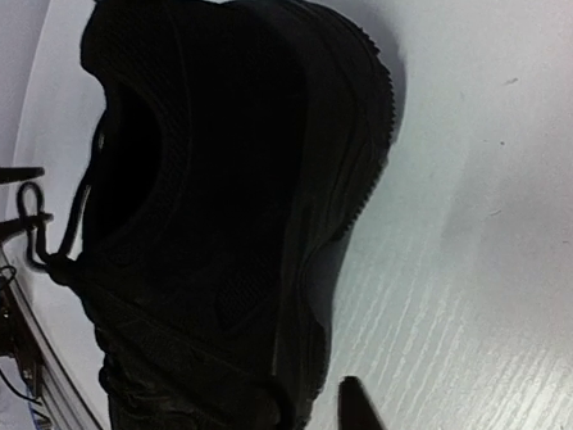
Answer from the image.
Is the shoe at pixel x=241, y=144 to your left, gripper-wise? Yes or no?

Yes.

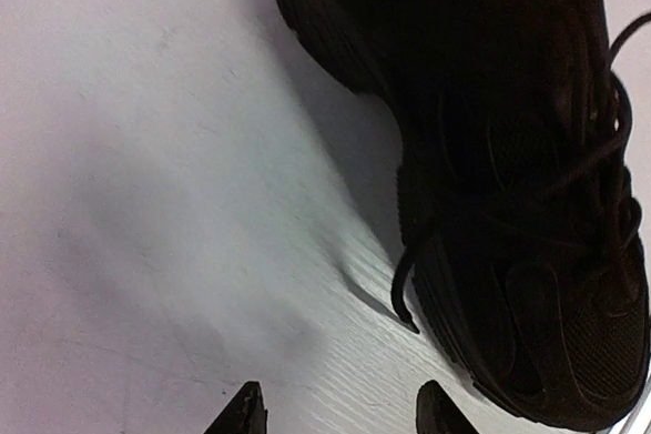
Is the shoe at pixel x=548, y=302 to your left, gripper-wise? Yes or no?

No.

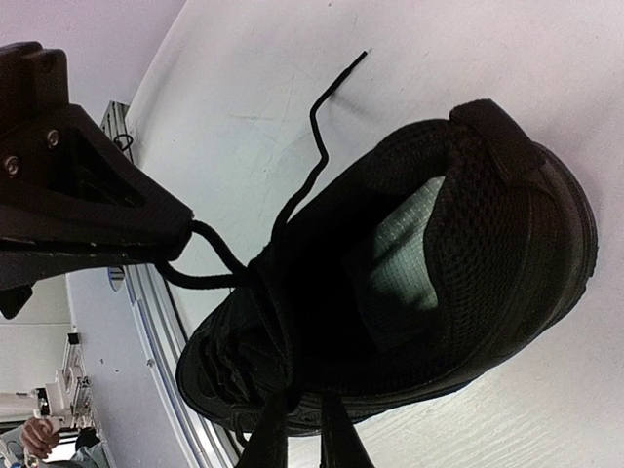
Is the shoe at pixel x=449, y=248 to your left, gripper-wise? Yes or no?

No.

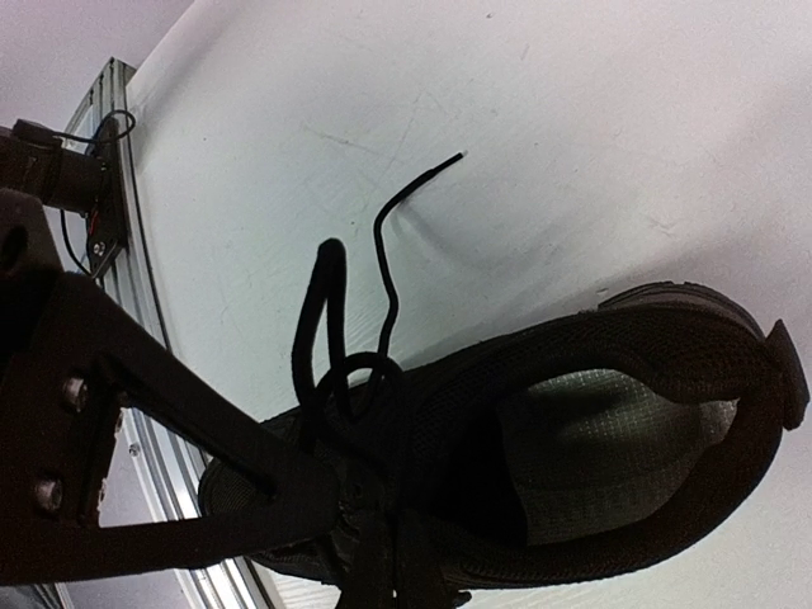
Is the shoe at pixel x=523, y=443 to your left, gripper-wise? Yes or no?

No.

